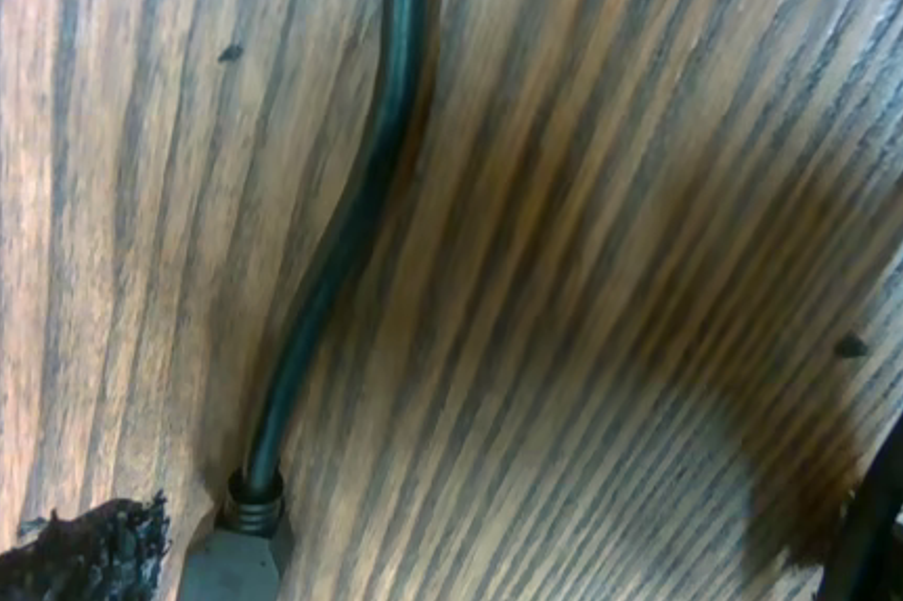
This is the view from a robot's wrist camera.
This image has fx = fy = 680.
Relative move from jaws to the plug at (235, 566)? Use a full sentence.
Using the gripper's own axes, the move from the fingertips to the plug at (235, 566) is 4.4 cm to the left, 1.7 cm down and 1.0 cm forward.
